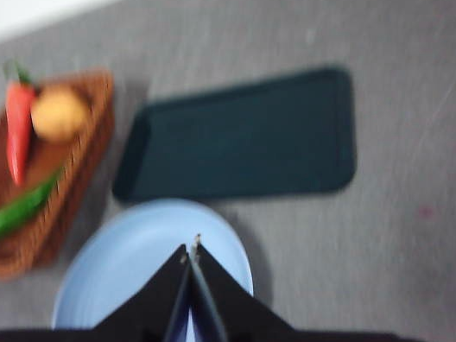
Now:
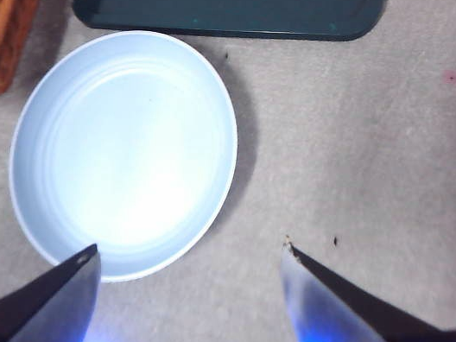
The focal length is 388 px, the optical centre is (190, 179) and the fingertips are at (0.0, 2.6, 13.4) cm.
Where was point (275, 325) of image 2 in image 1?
out of view
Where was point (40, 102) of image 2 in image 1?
[83, 263]
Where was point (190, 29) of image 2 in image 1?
[205, 196]
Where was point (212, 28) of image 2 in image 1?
[222, 194]
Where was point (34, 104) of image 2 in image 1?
[77, 266]
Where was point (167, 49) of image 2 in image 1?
[187, 212]
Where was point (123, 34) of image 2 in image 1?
[152, 203]
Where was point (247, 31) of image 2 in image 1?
[251, 194]
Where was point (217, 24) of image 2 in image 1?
[226, 191]
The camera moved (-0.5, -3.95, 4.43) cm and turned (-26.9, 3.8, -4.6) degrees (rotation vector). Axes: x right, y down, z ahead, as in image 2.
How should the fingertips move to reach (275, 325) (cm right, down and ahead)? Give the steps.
In image 1: out of view, so can't triangulate
Estimated depth ≈ 27.1 cm
Right of the camera ≈ 5.8 cm
Down from the camera ≈ 10.1 cm
Offset = (right, down, depth) − fingertips = (5.8, 10.1, 27.1) − (0.0, 2.6, 13.4) = (5.8, 7.5, 13.7) cm
Between the fingers? no
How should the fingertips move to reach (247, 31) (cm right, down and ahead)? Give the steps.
In image 1: (251, 194)
Lens distortion: small
With the camera's turn undone = (251, 194) rotated by (26.9, -3.8, 4.6) degrees = (235, 6)
Parallax in y = 6 − 31 = -25 px
Pixels from centre = 6 − 179 = -173 px
Depth = (focal length × move down − pixels from centre × move ahead) ÷ parallax = (388 × (-3.95) − (-173) × 4.43) ÷ (-25) = (-1532.6 − (-766.39)) ÷ (-25) = -766.21 ÷ (-25) = 30.6 cm
Right of the camera = (x − centre x) × depth ÷ focal length = (247 − 190) × 30.6 ÷ 388 = 4.5 cm
Down from the camera = (y − centre y) × depth ÷ focal length = (31 − 179) × 30.6 ÷ 388 = -11.7 cm
Offset = (right, down, depth) − fingertips = (4.5, -11.7, 30.6) − (0.0, 2.6, 13.4) = (4.5, -14.3, 17.2) cm
Between the fingers? no
